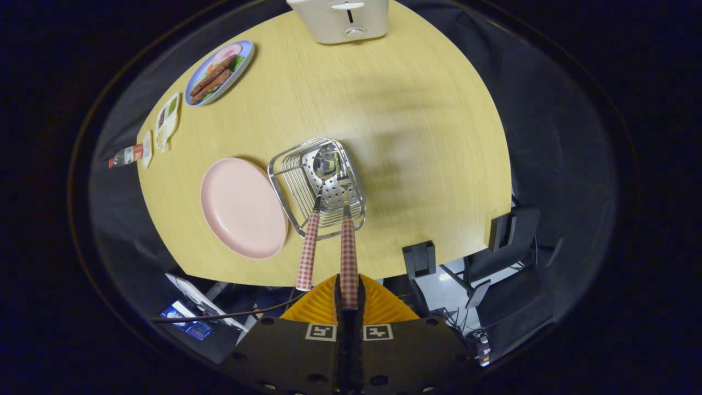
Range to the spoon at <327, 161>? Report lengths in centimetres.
Depth: 22.8 centimetres.
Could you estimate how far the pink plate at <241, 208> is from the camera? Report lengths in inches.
Somewhere near 10.5 inches.
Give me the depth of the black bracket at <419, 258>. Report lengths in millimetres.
It's about 262 millimetres away.
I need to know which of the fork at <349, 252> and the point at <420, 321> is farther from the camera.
The fork at <349, 252> is the farther one.
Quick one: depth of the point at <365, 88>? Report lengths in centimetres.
It's roughly 20.0 centimetres from the lens.
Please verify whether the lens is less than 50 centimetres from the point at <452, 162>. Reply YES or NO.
YES
